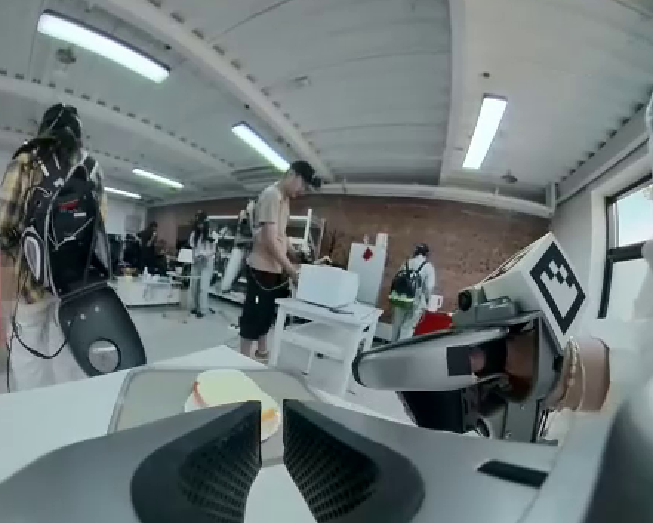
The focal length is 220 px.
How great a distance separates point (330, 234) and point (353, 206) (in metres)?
0.667

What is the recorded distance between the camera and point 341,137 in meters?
3.163

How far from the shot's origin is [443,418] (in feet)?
0.527

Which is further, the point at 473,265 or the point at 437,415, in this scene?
the point at 473,265

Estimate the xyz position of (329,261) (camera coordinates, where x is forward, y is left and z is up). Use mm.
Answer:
(3906, -53, 1)

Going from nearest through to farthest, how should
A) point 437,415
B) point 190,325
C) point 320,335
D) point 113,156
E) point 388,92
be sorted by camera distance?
1. point 437,415
2. point 320,335
3. point 388,92
4. point 190,325
5. point 113,156

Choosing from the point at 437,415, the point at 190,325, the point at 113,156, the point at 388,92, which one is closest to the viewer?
the point at 437,415

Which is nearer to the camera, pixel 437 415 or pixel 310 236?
pixel 437 415

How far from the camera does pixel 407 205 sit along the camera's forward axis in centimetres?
392.5

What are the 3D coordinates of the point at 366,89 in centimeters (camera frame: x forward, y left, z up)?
(217.1, -49.6, 181.9)

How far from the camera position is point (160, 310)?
2.846 m

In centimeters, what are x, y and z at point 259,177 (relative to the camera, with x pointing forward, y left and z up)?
(426.9, 127.4, 172.4)

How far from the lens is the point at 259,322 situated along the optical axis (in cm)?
163.5

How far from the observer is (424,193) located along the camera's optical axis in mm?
3642

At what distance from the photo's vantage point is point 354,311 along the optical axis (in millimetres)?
1560

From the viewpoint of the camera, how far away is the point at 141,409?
0.219m

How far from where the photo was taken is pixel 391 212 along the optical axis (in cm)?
400.2

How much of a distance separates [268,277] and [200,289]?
208.8 centimetres

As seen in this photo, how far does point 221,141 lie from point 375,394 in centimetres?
427.5

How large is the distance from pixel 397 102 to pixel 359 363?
2948 mm

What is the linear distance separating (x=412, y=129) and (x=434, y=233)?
5.561 feet

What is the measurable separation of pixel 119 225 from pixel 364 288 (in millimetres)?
6261

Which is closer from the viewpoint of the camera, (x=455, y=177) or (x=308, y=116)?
(x=308, y=116)
